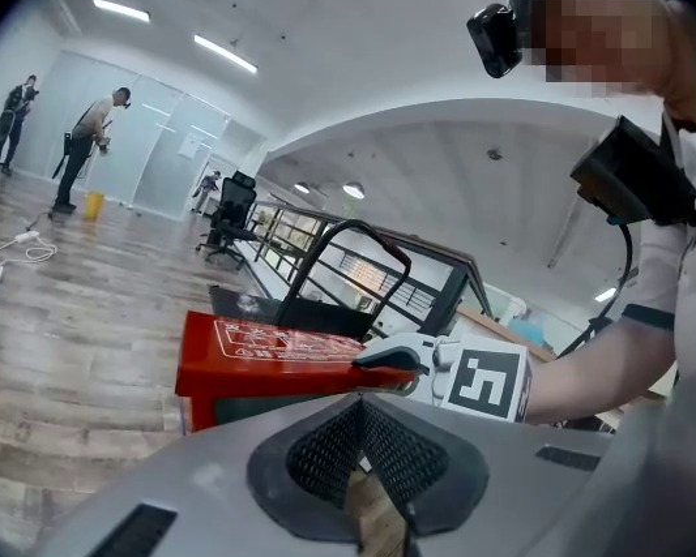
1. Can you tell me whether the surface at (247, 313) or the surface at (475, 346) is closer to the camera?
The surface at (475, 346)
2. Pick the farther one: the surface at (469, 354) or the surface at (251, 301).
The surface at (251, 301)
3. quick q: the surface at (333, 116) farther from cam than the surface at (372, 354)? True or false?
True
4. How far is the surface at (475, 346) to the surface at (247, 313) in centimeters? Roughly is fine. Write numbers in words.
One hundred twenty centimetres
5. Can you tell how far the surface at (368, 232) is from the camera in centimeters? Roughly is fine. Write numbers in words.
Sixty-two centimetres
